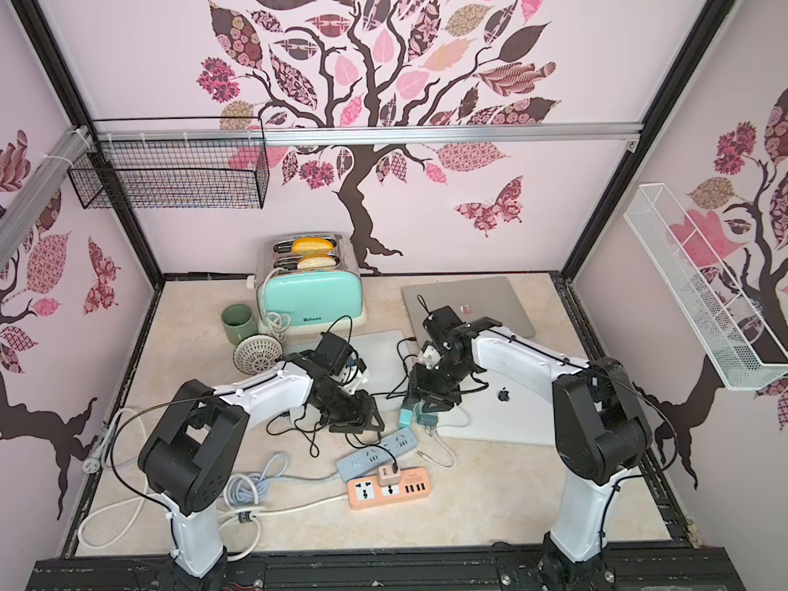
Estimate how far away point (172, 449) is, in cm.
50.1
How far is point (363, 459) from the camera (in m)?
0.87
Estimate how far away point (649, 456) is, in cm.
94.8
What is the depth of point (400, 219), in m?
1.15
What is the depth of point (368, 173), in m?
1.04
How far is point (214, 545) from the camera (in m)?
0.63
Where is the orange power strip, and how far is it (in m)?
(413, 484), 0.837 m
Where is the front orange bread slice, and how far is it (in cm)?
(309, 262), 99.8 cm
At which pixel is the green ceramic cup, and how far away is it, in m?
(239, 322), 1.074 m
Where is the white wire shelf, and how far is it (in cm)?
(677, 259), 87.3 cm
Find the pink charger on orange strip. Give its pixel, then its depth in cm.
(386, 477), 80.6 cm
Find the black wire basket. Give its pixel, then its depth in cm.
(219, 159), 95.2 cm
